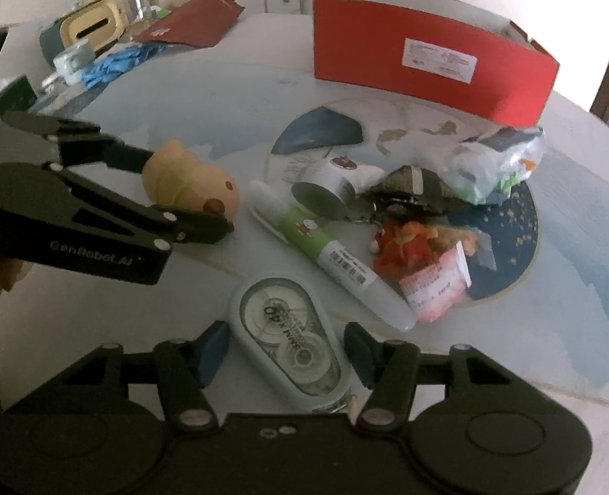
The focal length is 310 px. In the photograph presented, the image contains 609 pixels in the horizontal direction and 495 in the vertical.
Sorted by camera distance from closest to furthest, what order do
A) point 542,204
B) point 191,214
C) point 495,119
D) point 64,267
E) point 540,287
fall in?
1. point 64,267
2. point 191,214
3. point 540,287
4. point 542,204
5. point 495,119

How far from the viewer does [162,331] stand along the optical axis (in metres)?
0.171

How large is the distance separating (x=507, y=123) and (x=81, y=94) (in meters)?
0.657

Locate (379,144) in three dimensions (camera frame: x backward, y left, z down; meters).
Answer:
(-0.267, -0.069, -0.094)

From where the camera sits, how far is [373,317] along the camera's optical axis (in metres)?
0.176

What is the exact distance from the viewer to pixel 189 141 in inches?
10.87

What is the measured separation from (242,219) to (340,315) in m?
0.098

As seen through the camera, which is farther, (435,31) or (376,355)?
(435,31)

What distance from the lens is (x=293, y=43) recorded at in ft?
1.396

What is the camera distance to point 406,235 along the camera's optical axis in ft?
0.562

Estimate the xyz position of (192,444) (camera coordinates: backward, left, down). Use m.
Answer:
(-0.046, 0.020, 0.036)

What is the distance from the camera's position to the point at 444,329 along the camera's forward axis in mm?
171

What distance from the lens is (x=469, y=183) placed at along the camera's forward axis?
0.191 metres

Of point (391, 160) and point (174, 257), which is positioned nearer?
point (174, 257)

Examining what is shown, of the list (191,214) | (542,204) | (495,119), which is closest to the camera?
(191,214)

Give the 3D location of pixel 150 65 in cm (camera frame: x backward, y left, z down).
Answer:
(-42.2, 26.1, -31.9)

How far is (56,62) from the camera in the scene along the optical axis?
0.374m

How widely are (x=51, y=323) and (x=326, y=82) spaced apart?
376mm

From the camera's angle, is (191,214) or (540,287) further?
(540,287)

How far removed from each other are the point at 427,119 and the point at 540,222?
0.157 metres

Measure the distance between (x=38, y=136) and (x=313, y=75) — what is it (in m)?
0.322

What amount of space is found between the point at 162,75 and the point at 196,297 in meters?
0.387

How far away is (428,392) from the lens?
14.3cm
